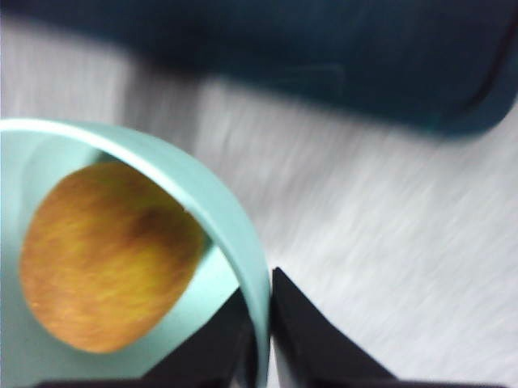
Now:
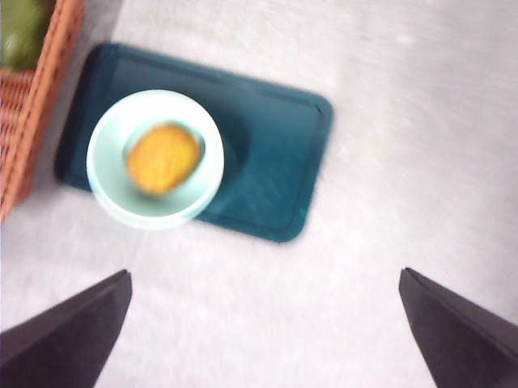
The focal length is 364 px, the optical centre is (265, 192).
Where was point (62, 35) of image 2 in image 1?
out of view
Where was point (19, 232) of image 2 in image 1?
out of view
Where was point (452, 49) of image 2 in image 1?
out of view
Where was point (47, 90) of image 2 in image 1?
out of view
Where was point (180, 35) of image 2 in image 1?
out of view
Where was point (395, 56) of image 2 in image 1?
out of view
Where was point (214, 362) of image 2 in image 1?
hidden
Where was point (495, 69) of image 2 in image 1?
out of view
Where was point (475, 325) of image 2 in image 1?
on the gripper
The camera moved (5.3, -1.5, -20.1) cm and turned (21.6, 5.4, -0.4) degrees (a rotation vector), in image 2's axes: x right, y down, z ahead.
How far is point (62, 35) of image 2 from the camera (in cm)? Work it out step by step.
Match in image 1: out of view, so can't triangulate
Depth by eye: about 33.8 cm
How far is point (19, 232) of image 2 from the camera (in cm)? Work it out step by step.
Match in image 1: out of view, so can't triangulate
Depth by eye: about 38.3 cm
